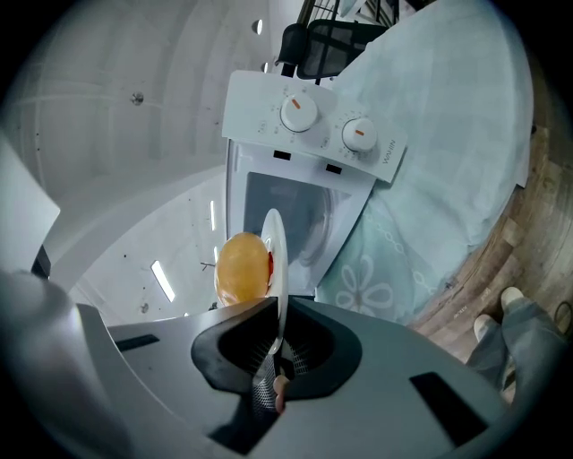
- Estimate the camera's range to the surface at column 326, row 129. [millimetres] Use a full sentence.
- Relative to the camera, the surface at column 326, row 129 sits at a depth of 129 millimetres.
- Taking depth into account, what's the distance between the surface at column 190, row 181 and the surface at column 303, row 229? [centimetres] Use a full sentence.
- The real-world distance between the surface at column 190, row 181 and the surface at column 303, row 229 is approximately 208.9 centimetres.
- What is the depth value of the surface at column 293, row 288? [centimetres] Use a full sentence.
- The surface at column 293, row 288 is at a depth of 35.4 centimetres.
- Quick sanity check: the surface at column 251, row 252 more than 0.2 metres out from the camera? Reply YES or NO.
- NO
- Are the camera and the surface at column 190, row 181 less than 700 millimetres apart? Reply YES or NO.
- NO
